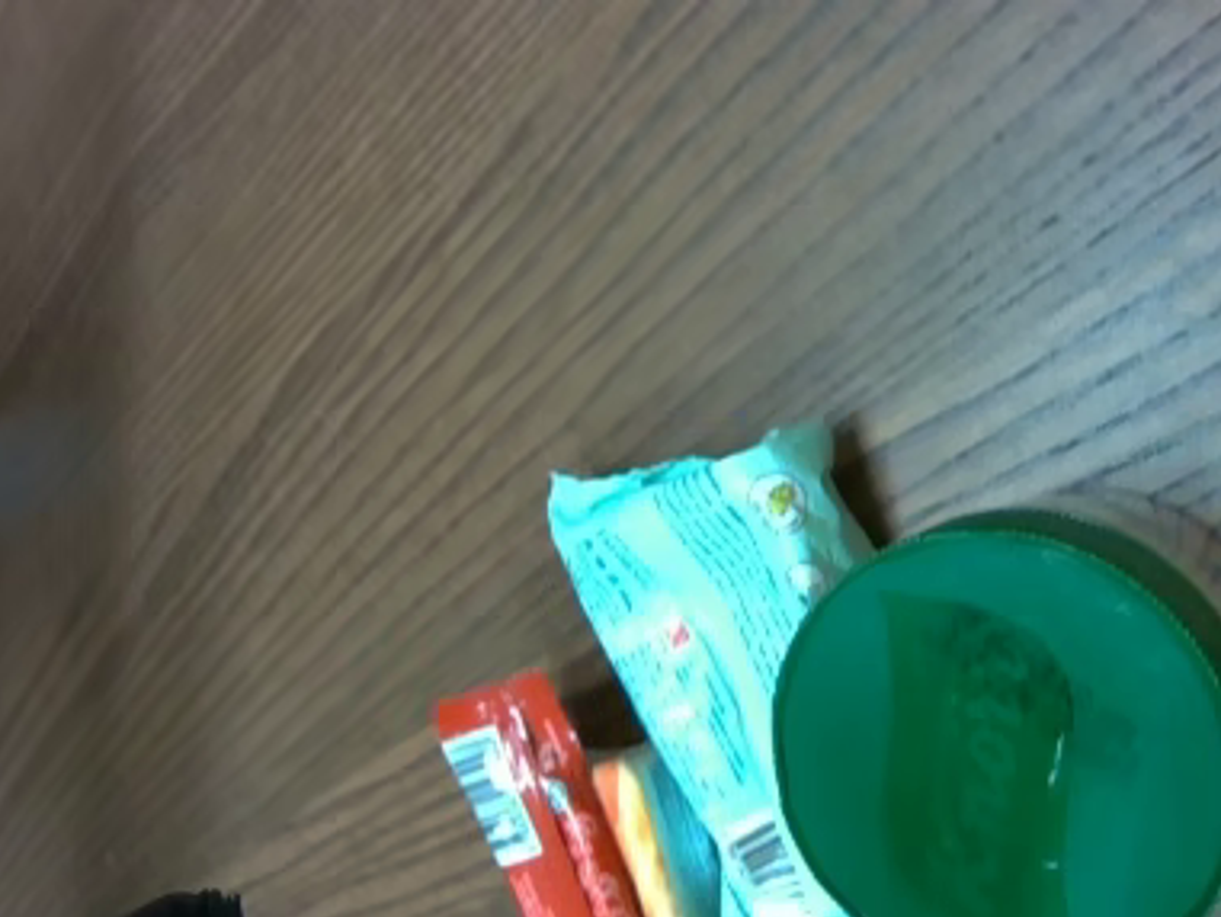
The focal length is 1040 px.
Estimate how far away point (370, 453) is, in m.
0.309
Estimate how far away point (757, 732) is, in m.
0.228
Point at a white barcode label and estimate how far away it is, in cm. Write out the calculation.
Position in the image: (472, 751)
Endpoints: (468, 735), (518, 860)
Size in the image = √((518 − 468)² + (860 − 735)²) = 135 px
Physical size ≈ 3.2 cm
Distance = focal length × physical size / size in the image = 1040 × 3.2 / 135 = 24.7 cm
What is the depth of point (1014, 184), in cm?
21.1
